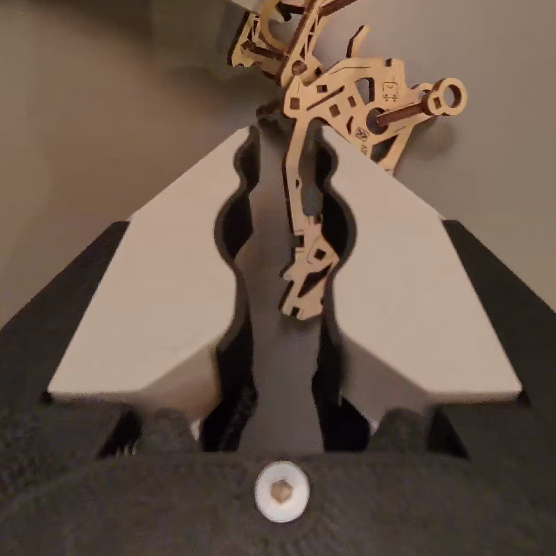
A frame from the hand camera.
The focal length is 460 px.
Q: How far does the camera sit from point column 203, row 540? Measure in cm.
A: 5.3
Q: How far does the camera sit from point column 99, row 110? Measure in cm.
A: 17.9
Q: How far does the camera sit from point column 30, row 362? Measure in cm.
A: 7.2
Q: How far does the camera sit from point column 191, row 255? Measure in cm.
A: 8.6
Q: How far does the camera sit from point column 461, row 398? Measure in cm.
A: 6.8
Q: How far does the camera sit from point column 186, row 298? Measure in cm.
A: 7.9
